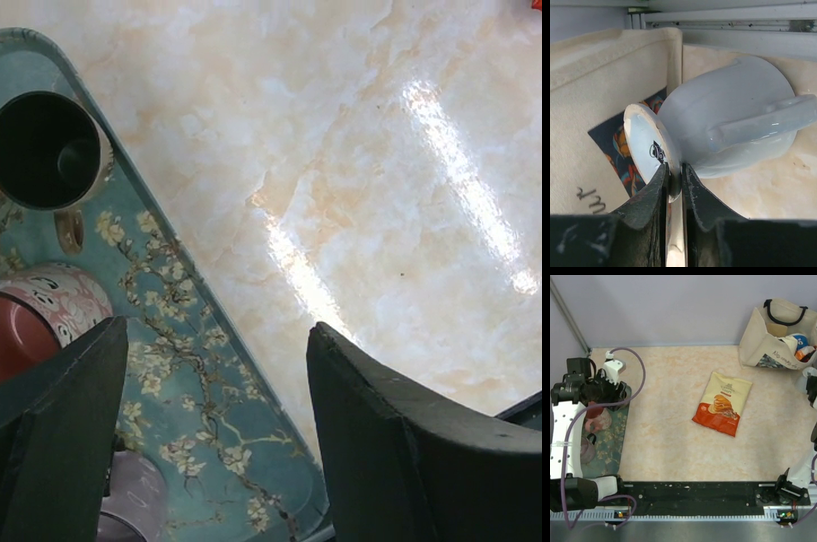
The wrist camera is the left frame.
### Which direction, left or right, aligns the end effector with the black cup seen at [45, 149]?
Left

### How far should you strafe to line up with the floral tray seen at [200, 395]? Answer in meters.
Left: 0.010 metres

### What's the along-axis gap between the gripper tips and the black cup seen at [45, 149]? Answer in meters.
About 0.194 metres

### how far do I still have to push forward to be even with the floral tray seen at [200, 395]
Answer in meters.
About 0.092 metres

